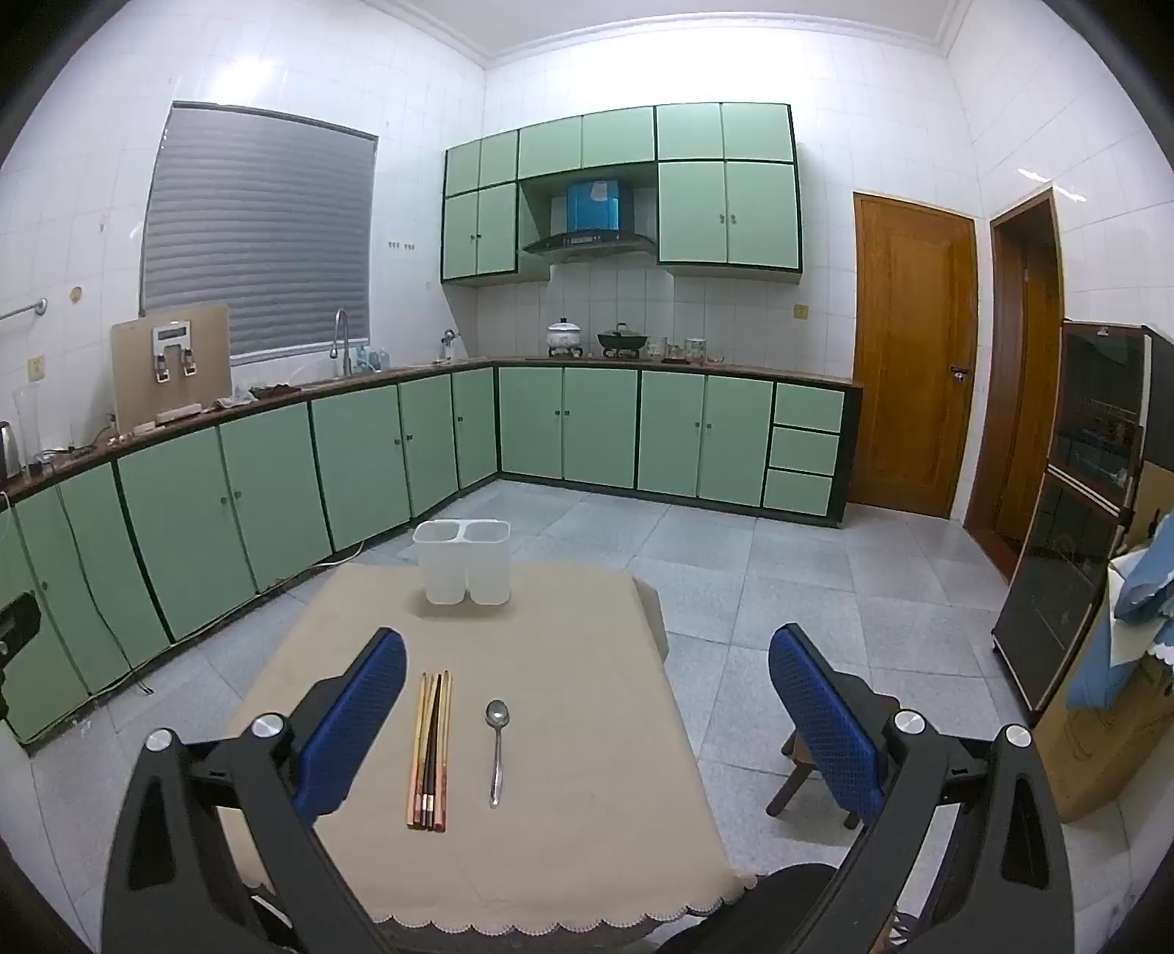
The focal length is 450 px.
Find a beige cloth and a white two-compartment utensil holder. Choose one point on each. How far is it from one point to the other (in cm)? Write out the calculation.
Beige cloth: pixel (601, 826), depth ≈ 34.6 cm
White two-compartment utensil holder: pixel (462, 558), depth ≈ 67.1 cm
Offset across the image ≈ 30.1 cm
Depth offset = 67.1 − 34.6 = 32.5 cm
Total distance = √(offset across the image² + depth offset²) = √(30.1² + 32.5²) = 44.3 cm
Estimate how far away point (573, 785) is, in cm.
39.5
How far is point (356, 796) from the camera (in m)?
0.347
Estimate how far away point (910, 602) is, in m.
1.507
